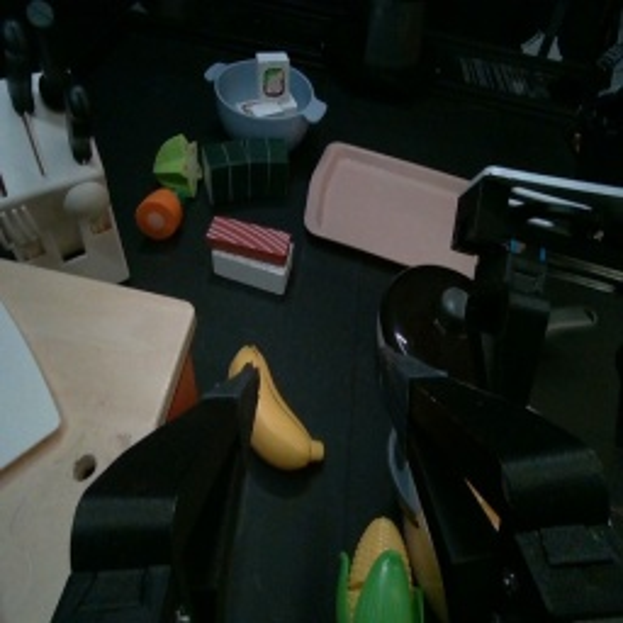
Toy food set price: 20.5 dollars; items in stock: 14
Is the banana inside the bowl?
No, the banana is lying on the dark surface.
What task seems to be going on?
Handling toy kitchen items
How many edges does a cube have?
A cube has 12 edges.
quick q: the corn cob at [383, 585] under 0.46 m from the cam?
Yes
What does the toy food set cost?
The toy food set costs 20.5 dollars.
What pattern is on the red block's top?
White diagonal stripes
